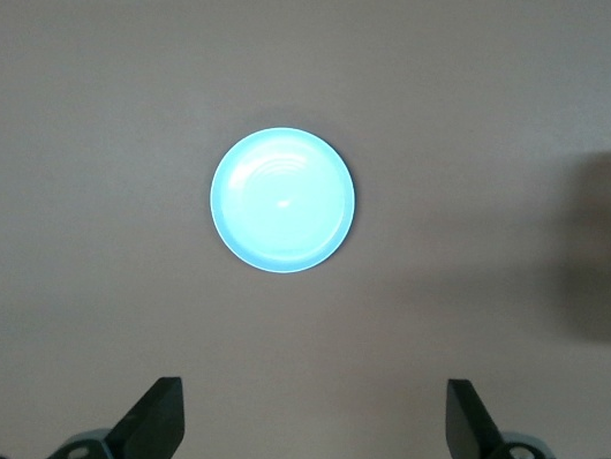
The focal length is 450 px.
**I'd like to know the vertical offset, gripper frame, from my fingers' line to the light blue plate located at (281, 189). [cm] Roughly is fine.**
up by 8

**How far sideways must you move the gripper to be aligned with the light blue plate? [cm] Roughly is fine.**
left by 7

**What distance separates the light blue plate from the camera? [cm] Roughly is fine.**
58

